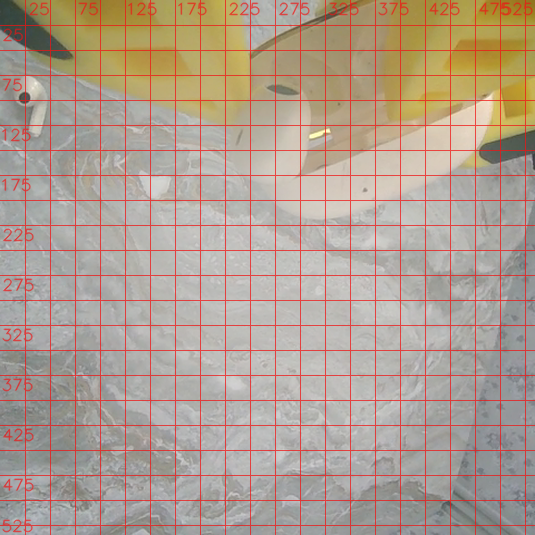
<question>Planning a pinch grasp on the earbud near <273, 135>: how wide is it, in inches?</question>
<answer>about 0.5 in</answer>
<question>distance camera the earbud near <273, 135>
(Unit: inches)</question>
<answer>about 3.0 in</answer>
